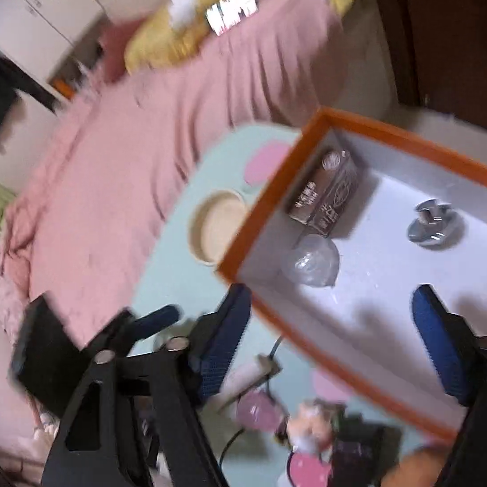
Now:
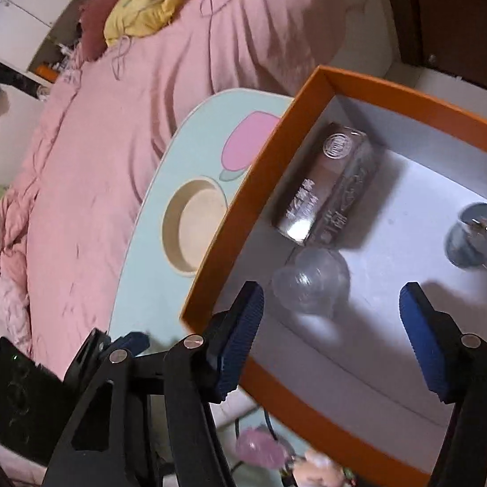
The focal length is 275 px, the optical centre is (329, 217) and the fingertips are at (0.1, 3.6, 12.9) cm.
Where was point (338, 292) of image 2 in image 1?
[329, 270]
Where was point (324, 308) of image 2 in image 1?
[319, 281]
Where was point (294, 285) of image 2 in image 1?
[297, 263]
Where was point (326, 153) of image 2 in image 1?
[323, 165]
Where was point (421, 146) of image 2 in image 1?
[393, 165]
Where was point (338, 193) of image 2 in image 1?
[331, 194]
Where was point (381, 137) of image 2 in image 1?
[364, 160]
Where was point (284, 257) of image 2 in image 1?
[293, 241]
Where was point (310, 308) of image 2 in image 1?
[309, 281]
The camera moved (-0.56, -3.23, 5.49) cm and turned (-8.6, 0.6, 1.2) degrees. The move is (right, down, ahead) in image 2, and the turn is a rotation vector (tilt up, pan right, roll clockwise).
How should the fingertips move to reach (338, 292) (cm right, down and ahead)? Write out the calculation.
In image 1: (329, 270)
Lens distortion: small
With the camera's turn undone = (329, 270) rotated by (8.6, -0.6, -1.2) degrees = (327, 228)
Disparity in y = 228 − 292 = -64 px
Pixels from centre = 228 − 217 = 11 px
Depth = (focal length × move down − pixels from centre × move ahead) / disparity = (275 × (-3.23) − 11 × 5.49) / (-64) = (-888.25 − 60.39) / (-64) = -948.64 / (-64) = 14.8 cm
Right of the camera = (x − centre x) × depth / focal length = (338 − 329) × 14.8 / 275 = 0.5 cm
Down from the camera = (y − centre y) × depth / focal length = (292 − 217) × 14.8 / 275 = 4.0 cm
From the fingertips = (right, down, depth) − fingertips = (0.5, 4.0, 14.8) − (0.1, 3.6, 12.9) = (0.4, 0.4, 1.9) cm
Between the fingers? no
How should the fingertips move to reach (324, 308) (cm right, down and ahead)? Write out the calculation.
In image 1: (319, 281)
Lens distortion: small
With the camera's turn undone = (319, 281) rotated by (8.6, -0.6, -1.2) degrees = (317, 239)
Disparity in y = 239 − 308 = -69 px
Pixels from centre = 239 − 217 = 22 px
Depth = (focal length × move down − pixels from centre × move ahead) / disparity = (275 × (-3.23) − 22 × 5.49) / (-69) = (-888.25 − 120.78) / (-69) = -1009.03 / (-69) = 14.6 cm
Right of the camera ≈ -0.3 cm
Down from the camera ≈ 5.0 cm
From the fingertips = (right, down, depth) − fingertips = (-0.3, 5.0, 14.6) − (0.1, 3.6, 12.9) = (-0.4, 1.4, 1.7) cm
Between the fingers? maybe
